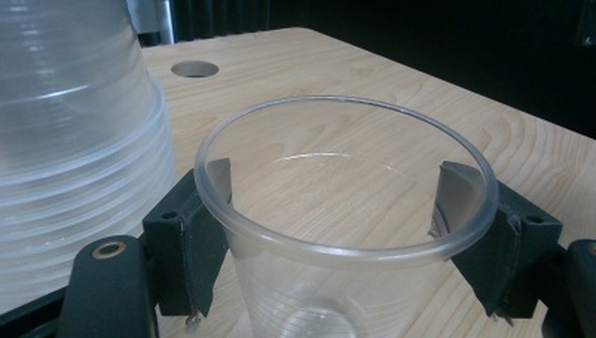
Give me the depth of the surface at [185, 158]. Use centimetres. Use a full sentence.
From the lens, the surface at [185, 158] is about 22.8 centimetres away.

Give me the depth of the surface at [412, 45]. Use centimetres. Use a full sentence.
From the lens, the surface at [412, 45] is about 119.7 centimetres away.

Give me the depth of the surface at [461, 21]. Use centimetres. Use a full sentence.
From the lens, the surface at [461, 21] is about 105.0 centimetres away.

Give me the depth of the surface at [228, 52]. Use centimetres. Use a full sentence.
From the lens, the surface at [228, 52] is about 41.0 centimetres away.

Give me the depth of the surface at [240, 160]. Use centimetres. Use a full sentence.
From the lens, the surface at [240, 160] is about 10.4 centimetres away.

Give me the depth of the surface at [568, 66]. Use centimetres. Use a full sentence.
From the lens, the surface at [568, 66] is about 87.3 centimetres away.

